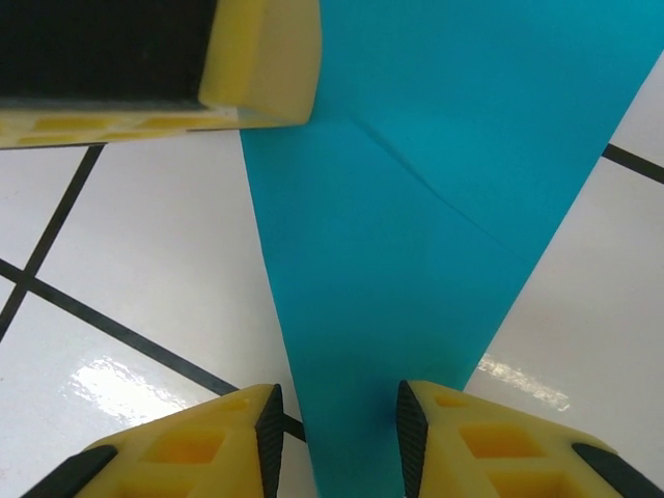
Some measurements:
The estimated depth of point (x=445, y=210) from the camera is 0.106 metres.
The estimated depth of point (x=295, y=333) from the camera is 0.106 metres.
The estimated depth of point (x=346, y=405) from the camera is 0.104 metres.
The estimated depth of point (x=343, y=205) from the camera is 0.107 metres.
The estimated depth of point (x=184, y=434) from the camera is 0.070 metres.
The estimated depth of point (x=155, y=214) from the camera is 0.110 metres.
